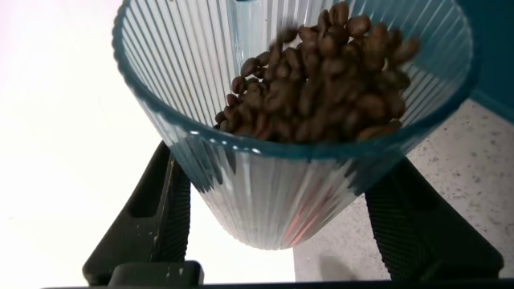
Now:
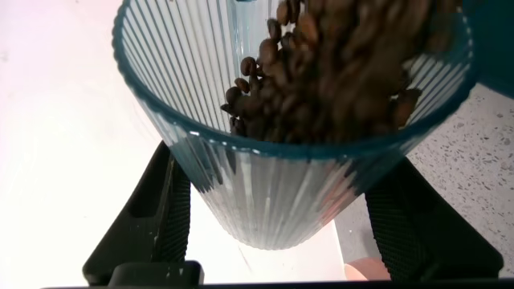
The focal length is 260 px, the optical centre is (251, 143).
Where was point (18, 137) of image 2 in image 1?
out of view
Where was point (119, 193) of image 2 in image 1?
[62, 196]
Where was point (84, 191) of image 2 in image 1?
[18, 189]
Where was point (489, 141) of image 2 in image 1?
[462, 178]
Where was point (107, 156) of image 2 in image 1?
[55, 151]
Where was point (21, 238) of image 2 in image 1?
out of view
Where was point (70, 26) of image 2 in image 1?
out of view
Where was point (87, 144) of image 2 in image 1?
[33, 134]
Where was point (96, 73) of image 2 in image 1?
[59, 57]
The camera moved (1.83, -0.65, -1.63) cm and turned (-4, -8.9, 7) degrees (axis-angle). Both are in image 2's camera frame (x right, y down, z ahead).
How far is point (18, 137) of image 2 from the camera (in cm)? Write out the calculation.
Match in image 1: out of view, so can't triangulate
Estimated depth ≈ 39.5 cm
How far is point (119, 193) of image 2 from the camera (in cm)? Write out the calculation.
Match in image 1: (62, 196)
Lens distortion: small
Corrected for the turn = (62, 196) rotated by (4, 8.9, -7) degrees = (126, 191)
Parallax in x = 126 − 119 = 7 px, too small to triangulate
Estimated depth ≈ 45.5 cm
